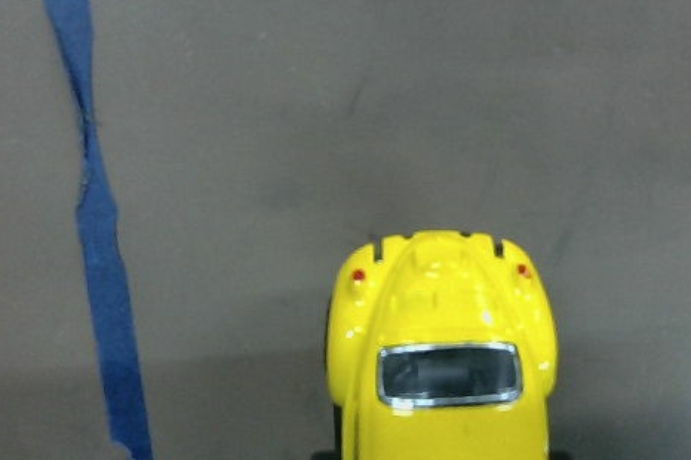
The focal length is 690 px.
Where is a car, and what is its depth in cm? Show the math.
Position in the image: (444, 392)
Endpoints: (338, 415), (546, 415)
Span in the image = 546 − 338 = 208 px
True span ≈ 4.1 cm
Depth = focal length × true span / span in the image = 690 × 4.1 / 208 = 13.6 cm
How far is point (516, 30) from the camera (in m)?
0.165
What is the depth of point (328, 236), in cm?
17.3
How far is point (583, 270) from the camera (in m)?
0.181
